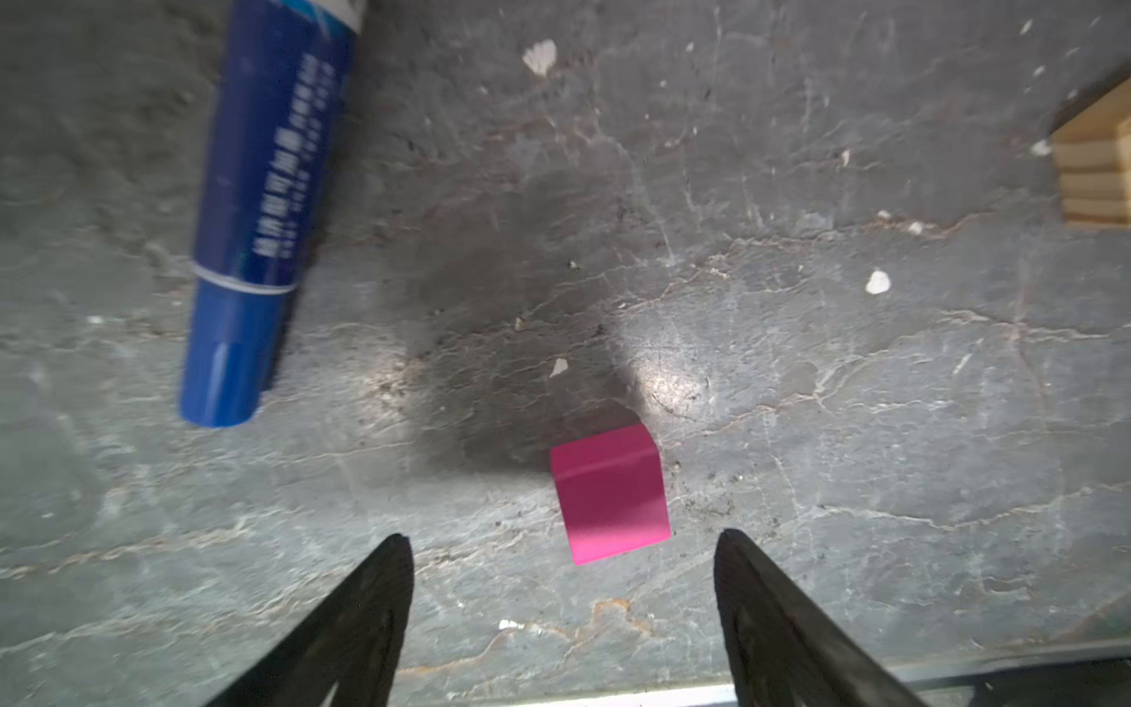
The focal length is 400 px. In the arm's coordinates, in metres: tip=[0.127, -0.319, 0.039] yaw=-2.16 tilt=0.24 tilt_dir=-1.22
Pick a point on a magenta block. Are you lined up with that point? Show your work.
Magenta block: at (607, 467)
Where the gripper would land: (546, 481)
Offset right in the image ≈ 0.015 m
Offset up in the image ≈ 0.014 m
Image right, in the arm's axes = (cos(yaw), sin(yaw)) = (cos(-2.16), sin(-2.16)) = (-0.556, -0.831)
Image up, in the arm's axes = (-sin(yaw), cos(yaw)) = (0.831, -0.556)
Move = offset right × image right + offset up × image up = 0.015 × (-0.556, -0.831) + 0.014 × (0.831, -0.556) = (0.003, -0.020) m
Target = tip + move = (0.127, -0.319) + (0.003, -0.020) = (0.130, -0.339) m
Distance to move = √(0.003² + (-0.020)²) = 0.02022 m
Lined up (within 0.02 m)? 0.02022 ≥ 0.02, so no
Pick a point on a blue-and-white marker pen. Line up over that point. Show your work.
Blue-and-white marker pen: at (288, 38)
Where the gripper would land: (546, 481)
Offset right in the image ≈ -0.046 m
Offset up in the image ≈ 0.104 m
Image right, in the arm's axes = (cos(yaw), sin(yaw)) = (cos(-2.16), sin(-2.16)) = (-0.556, -0.831)
Image up, in the arm's axes = (-sin(yaw), cos(yaw)) = (0.831, -0.556)
Move = offset right × image right + offset up × image up = -0.046 × (-0.556, -0.831) + 0.104 × (0.831, -0.556) = (0.112, -0.020) m
Target = tip + move = (0.127, -0.319) + (0.112, -0.020) = (0.239, -0.339) m
Distance to move = √(0.112² + (-0.020)²) = 0.114 m
Lined up before moving (within 0.02 m)? 0.114 ≥ 0.02, so no
